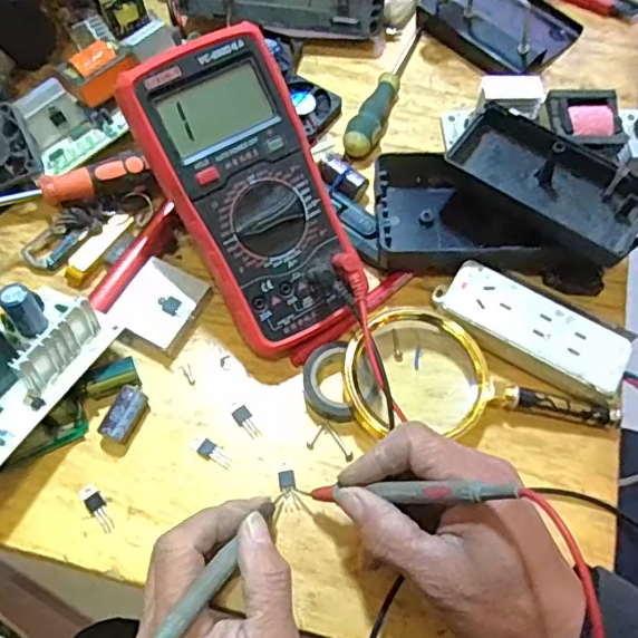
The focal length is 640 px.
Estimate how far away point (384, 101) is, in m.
0.502
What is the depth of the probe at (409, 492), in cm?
32.8
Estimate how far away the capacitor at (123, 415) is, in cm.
39.4
